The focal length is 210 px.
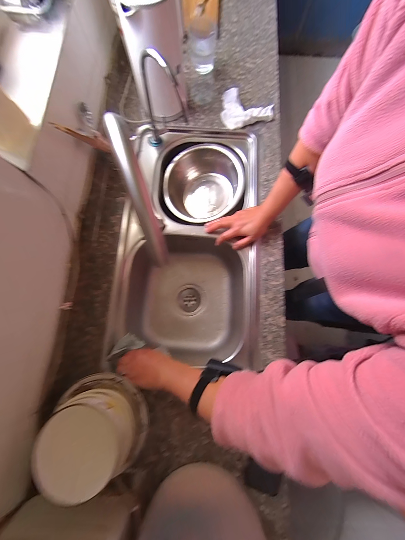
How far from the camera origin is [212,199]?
107.6 centimetres

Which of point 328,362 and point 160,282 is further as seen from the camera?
point 160,282

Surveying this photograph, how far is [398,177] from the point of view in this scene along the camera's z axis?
0.619 feet

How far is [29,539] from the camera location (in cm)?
34.4

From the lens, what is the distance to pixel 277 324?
0.551 metres

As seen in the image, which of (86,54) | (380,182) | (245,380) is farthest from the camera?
(86,54)

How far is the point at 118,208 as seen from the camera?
614 mm

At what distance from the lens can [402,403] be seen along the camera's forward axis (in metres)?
0.155

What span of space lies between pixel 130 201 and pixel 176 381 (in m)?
0.505

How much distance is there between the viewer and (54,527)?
0.365 meters

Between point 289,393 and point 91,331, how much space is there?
49.6cm

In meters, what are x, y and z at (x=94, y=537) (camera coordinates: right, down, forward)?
(-0.183, 0.454, 0.350)

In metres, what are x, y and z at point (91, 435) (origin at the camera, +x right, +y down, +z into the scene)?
(-0.203, 0.304, 0.378)

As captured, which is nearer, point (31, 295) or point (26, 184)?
point (26, 184)

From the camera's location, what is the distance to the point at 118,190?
626 millimetres

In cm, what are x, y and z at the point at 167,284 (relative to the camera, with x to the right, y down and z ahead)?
(-12.8, 5.3, 74.4)

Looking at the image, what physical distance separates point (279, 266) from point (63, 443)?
0.599 m

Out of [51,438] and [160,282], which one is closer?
[51,438]

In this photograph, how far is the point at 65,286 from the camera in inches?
20.51

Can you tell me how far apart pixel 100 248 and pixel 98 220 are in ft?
0.278

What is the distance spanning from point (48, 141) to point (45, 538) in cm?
73.3

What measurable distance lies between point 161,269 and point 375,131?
631 millimetres

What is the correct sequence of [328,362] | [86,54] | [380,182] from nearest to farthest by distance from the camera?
[380,182] → [328,362] → [86,54]
